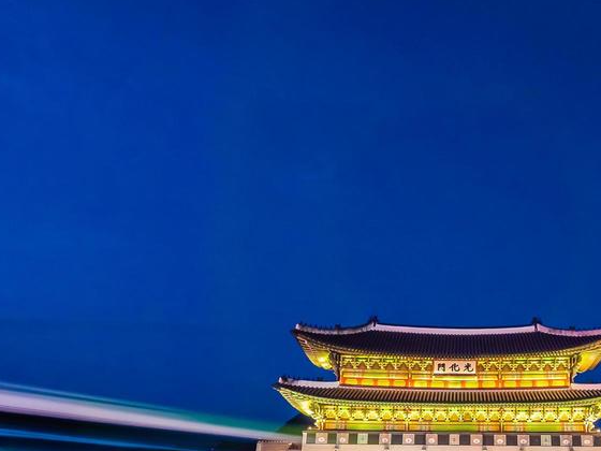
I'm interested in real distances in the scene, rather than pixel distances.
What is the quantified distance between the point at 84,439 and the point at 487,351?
85.1ft

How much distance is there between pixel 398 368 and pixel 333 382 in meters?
4.17

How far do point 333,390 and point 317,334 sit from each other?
4284 mm

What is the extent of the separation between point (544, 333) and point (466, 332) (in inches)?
203

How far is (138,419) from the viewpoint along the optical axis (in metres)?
24.2

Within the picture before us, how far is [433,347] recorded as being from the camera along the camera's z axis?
40425mm

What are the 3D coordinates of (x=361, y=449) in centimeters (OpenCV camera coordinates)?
(357, 1240, 3594)

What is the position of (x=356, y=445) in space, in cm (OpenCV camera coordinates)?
(335, 1220, 3609)

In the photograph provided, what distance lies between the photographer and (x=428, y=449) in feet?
114

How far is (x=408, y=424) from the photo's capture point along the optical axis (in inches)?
1437

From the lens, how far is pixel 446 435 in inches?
1375

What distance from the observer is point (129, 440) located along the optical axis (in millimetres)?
21986

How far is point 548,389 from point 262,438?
15947mm

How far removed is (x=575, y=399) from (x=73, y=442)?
2599 centimetres

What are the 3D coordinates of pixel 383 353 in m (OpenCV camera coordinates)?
(5.27, 7.99, 39.52)

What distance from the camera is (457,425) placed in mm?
36156

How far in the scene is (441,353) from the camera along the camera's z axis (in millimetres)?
39473

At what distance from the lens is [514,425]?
3562 centimetres
